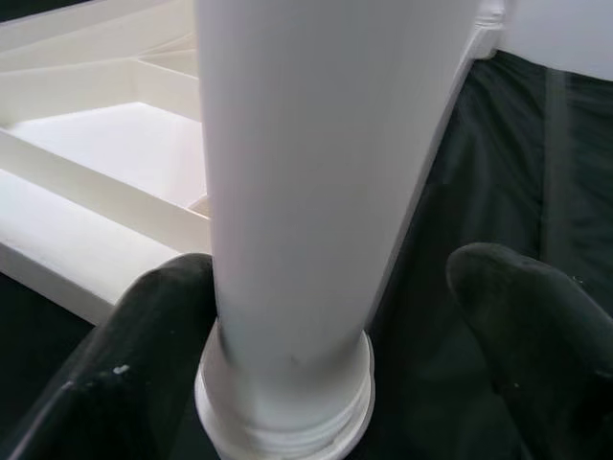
Prompt: what's the real distance the point at (383, 216) to the point at (517, 42)
A rough figure will do.
Response: Around 53 cm

Prompt: From the camera, how far is the leg @ (306, 193)? A rough figure will do.
Response: Around 6 cm

Prompt: Measure the point at (349, 435) to the point at (389, 213), straight line. A rough figure will do.
Response: Around 6 cm

Prompt: What's the camera depth reading for the point at (383, 216)? A rough figure will do.
Response: Around 6 cm

Prompt: At what distance from the camera does the point at (517, 42) appear? A rough figure will do.
Response: Around 47 cm

Prompt: How much distance separates the camera from the point at (349, 435)? A rough figure will do.
Response: Around 9 cm

Prompt: If you measured straight from the point at (127, 83) to the leg @ (306, 193) with a ruler, what would you get? A rough figure will do.
Response: Around 28 cm

